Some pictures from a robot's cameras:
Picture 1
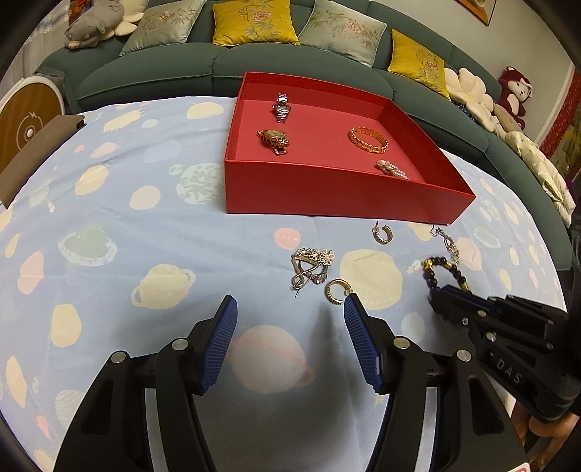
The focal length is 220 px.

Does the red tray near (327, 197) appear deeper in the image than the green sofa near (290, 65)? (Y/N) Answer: N
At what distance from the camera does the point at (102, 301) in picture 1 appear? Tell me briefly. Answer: 106 mm or so.
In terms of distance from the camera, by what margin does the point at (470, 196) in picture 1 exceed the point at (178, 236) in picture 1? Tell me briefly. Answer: Around 24 mm, I think.
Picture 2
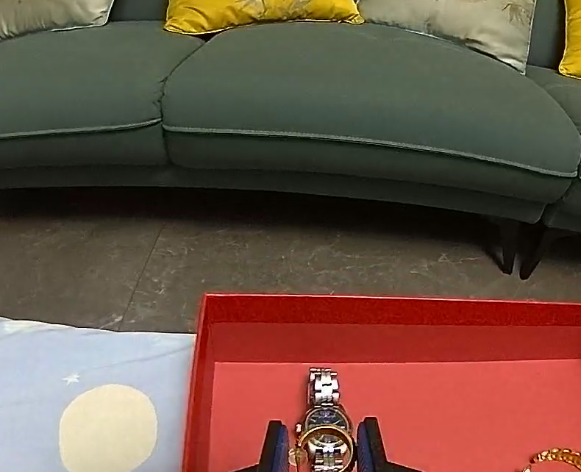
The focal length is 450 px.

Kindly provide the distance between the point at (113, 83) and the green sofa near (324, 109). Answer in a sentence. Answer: It comes to 344 mm.
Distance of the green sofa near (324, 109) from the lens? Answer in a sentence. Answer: The camera is 665 mm from the green sofa near (324, 109).
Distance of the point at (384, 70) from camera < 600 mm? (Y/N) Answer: N
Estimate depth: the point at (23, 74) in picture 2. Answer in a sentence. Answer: That's 706 mm.
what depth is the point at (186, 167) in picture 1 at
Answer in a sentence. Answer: Its depth is about 185 mm.
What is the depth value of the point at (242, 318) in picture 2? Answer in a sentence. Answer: It's about 210 mm away.
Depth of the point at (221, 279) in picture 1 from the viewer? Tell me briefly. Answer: Approximately 136 mm.
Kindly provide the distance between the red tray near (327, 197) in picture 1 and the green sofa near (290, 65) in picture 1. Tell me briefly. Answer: 759 mm or so.
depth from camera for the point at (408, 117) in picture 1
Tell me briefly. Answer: About 261 mm.
